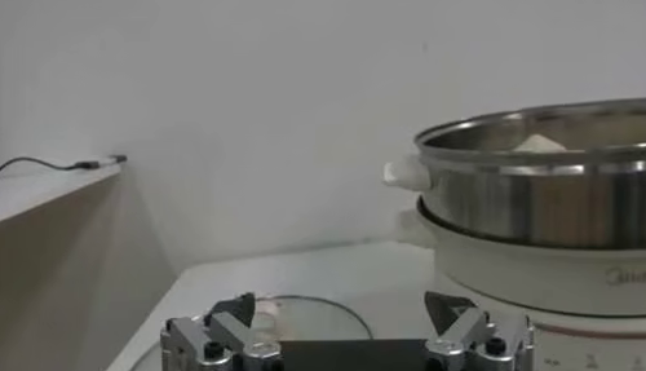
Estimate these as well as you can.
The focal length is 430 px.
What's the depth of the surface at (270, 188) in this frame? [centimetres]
Somewhere near 76.1 centimetres.
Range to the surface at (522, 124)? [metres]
Its depth is about 0.530 metres.
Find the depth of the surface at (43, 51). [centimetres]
Depth: 71.9 centimetres.
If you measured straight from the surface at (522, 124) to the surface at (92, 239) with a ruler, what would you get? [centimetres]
That's roughly 74.9 centimetres.
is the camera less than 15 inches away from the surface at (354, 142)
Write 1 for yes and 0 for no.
0
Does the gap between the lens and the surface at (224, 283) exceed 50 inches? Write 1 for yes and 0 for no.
0
